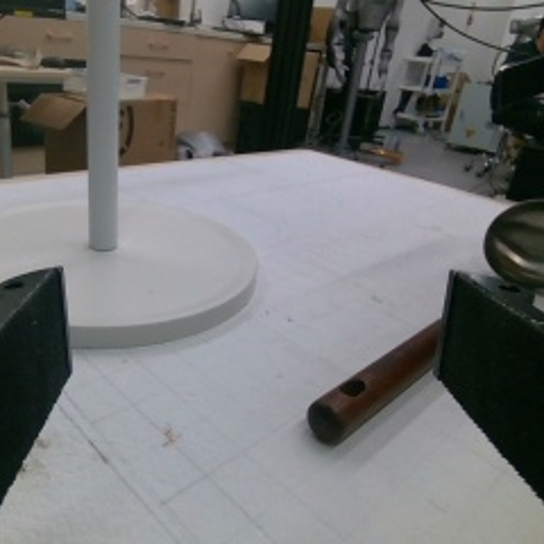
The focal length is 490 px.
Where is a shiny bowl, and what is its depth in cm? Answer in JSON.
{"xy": [538, 243], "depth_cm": 37.1}
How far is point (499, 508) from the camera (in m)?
0.183
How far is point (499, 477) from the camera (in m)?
0.198
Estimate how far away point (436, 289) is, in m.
0.362
